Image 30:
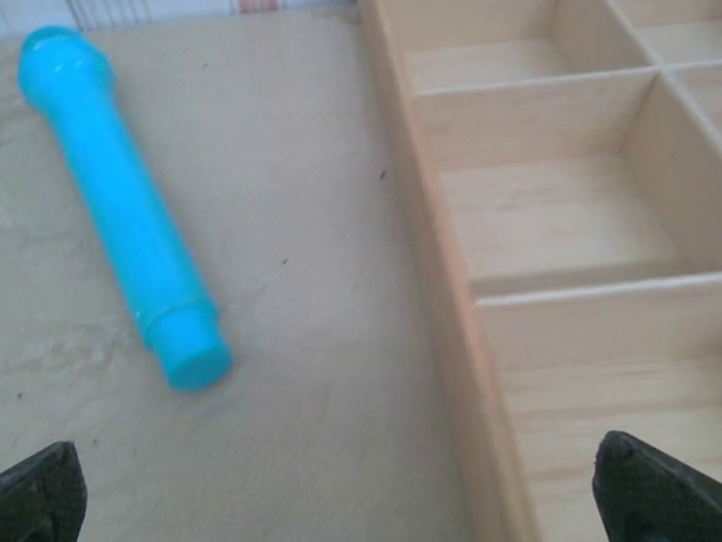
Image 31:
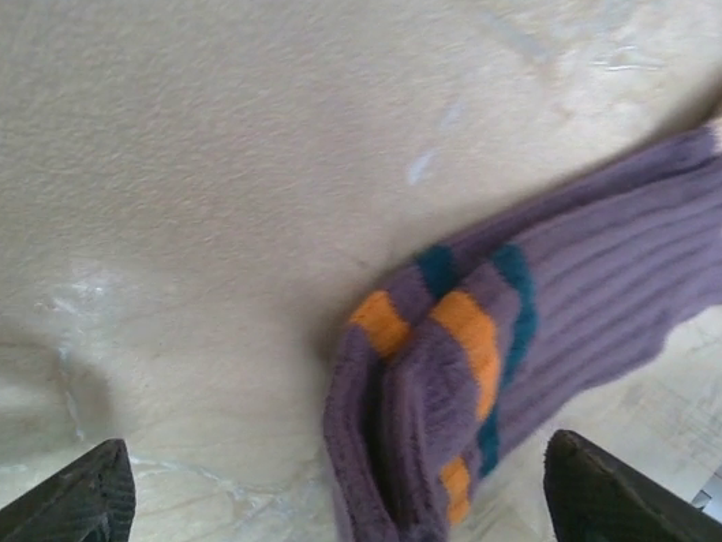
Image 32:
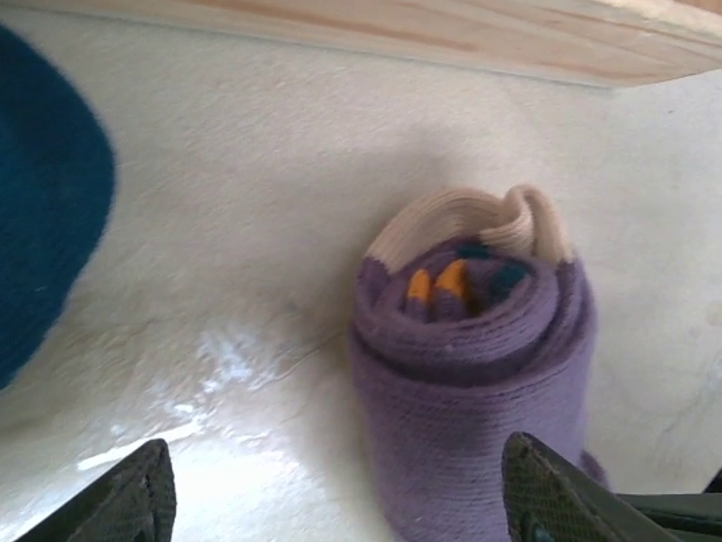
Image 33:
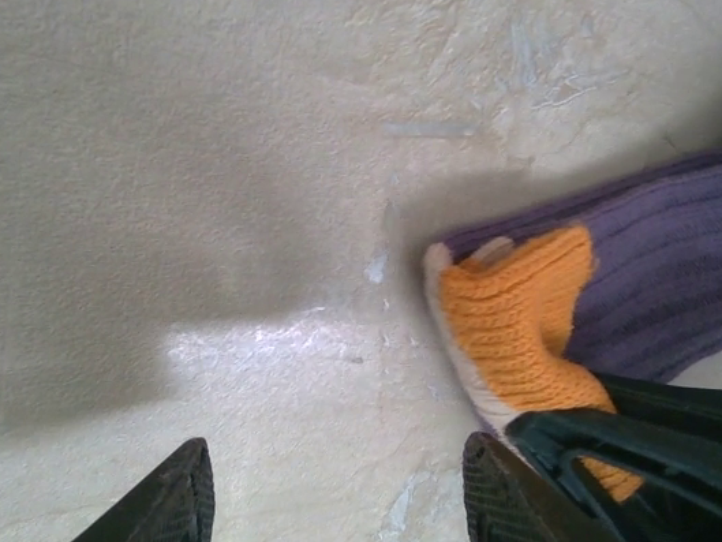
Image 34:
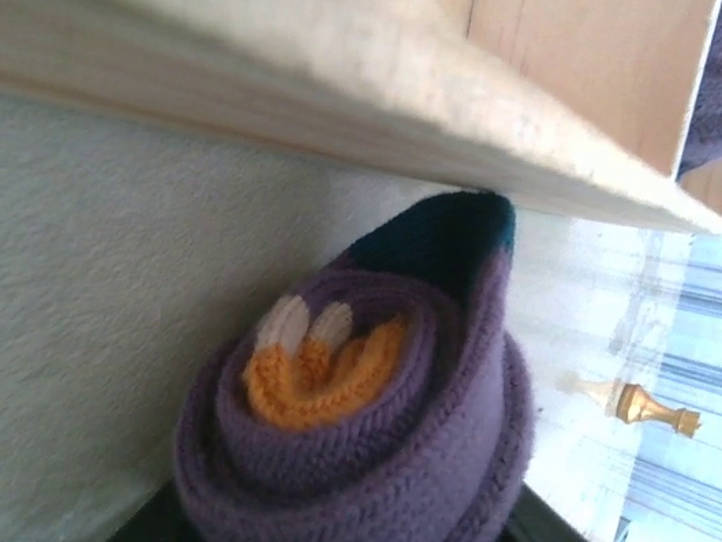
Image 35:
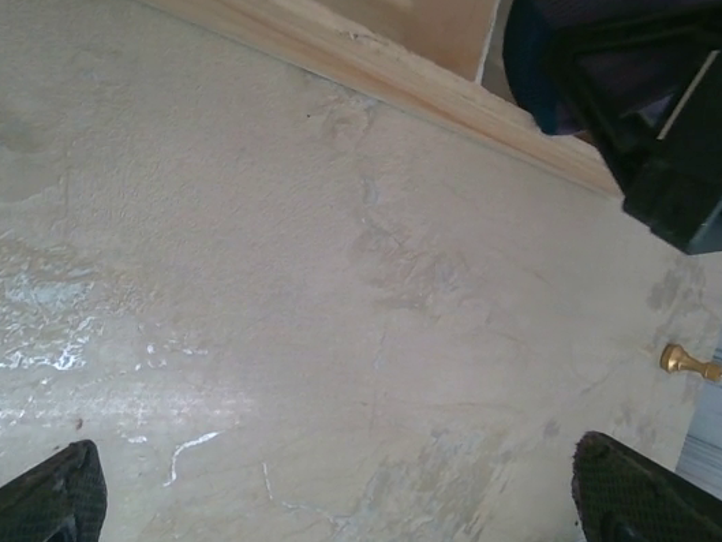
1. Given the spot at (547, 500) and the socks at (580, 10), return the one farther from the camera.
the spot at (547, 500)
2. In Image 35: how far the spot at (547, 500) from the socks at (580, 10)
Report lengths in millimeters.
approx. 392 millimeters
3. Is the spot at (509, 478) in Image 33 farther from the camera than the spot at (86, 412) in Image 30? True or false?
false
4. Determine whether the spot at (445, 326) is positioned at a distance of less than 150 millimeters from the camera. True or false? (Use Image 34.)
true
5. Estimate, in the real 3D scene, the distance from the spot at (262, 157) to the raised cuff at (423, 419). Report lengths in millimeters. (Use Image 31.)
approx. 61 millimeters
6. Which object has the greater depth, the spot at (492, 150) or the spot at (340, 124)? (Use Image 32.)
the spot at (492, 150)
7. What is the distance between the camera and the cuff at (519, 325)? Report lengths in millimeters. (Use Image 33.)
approx. 115 millimeters
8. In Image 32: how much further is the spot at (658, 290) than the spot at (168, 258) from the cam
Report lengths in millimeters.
approx. 121 millimeters
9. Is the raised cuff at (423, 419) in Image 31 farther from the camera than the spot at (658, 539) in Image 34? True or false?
false
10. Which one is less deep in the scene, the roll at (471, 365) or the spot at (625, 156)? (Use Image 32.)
the roll at (471, 365)
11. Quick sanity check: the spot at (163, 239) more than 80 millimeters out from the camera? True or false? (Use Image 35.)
true
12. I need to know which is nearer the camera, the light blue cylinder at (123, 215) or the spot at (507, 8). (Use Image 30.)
the light blue cylinder at (123, 215)
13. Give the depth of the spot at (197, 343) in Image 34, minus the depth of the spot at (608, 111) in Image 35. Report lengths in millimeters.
-91 millimeters
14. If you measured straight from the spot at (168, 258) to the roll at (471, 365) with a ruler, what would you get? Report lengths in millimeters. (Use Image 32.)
approx. 70 millimeters
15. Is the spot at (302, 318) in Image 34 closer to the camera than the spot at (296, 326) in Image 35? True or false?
true
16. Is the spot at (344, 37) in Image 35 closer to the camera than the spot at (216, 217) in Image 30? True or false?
true
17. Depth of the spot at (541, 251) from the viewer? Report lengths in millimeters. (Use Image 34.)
approx. 199 millimeters
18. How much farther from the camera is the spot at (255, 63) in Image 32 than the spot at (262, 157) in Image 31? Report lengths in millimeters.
34 millimeters
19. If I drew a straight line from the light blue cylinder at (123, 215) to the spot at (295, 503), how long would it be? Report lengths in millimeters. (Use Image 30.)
approx. 136 millimeters
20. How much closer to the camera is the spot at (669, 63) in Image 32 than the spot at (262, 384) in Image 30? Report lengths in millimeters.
33 millimeters
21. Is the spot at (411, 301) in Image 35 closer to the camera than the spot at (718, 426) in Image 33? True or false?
false
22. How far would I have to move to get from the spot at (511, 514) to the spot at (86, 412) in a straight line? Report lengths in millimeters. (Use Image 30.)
approx. 158 millimeters
